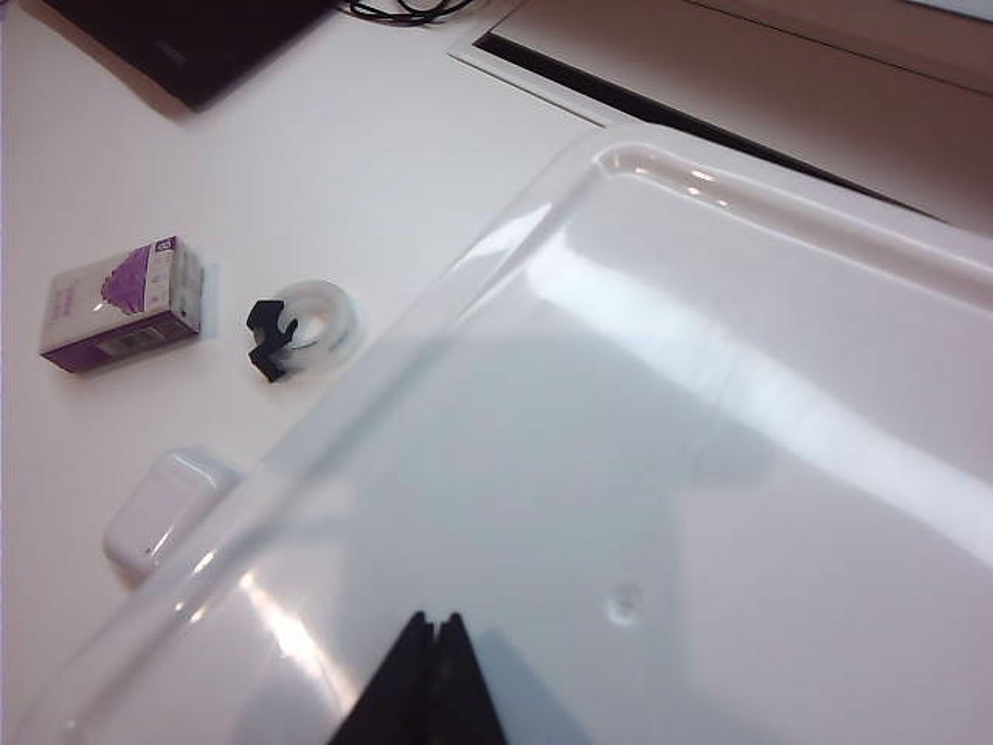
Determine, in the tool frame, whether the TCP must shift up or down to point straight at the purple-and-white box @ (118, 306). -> down
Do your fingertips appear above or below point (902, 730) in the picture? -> above
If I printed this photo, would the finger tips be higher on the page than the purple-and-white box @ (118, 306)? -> no
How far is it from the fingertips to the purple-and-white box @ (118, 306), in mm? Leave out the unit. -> 339
